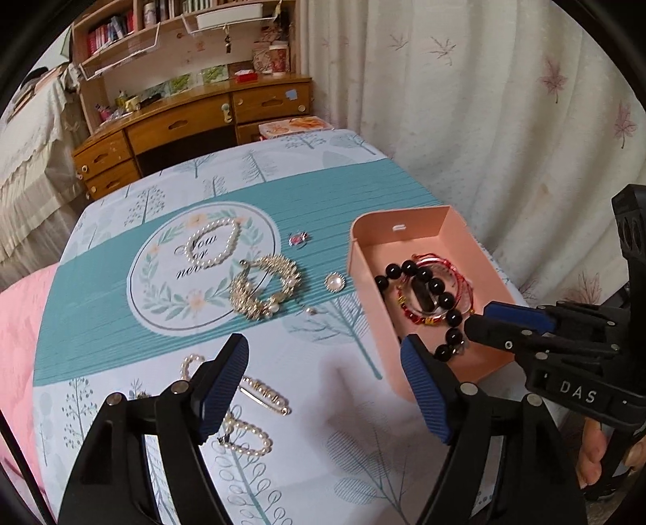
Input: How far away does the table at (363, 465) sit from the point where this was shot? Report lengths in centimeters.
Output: Depth: 14.1 cm.
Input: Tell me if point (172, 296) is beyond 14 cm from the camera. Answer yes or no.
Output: Yes
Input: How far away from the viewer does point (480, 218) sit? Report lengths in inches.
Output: Approximately 13.1 in.
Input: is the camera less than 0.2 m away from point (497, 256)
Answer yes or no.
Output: No
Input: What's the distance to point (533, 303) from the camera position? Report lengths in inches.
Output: It's 12.6 in away.
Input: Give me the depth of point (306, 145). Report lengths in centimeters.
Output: About 44.6 cm.
